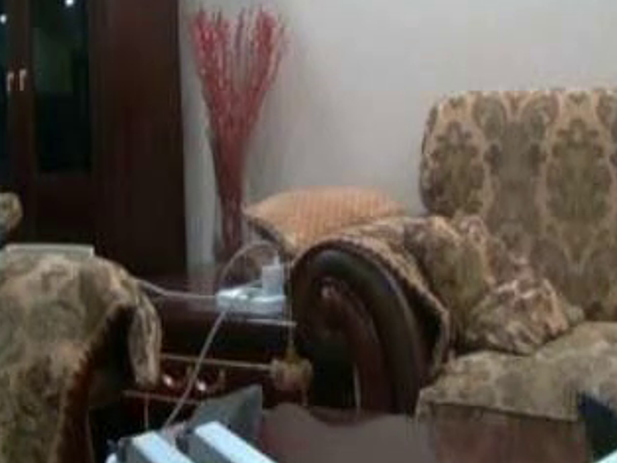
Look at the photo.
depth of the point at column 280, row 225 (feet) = 6.3
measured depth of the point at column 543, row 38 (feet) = 6.7
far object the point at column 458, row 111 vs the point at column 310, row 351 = point at column 458, row 111
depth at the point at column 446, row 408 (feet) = 4.3
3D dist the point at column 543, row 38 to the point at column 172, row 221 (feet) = 5.1
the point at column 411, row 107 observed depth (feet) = 7.4
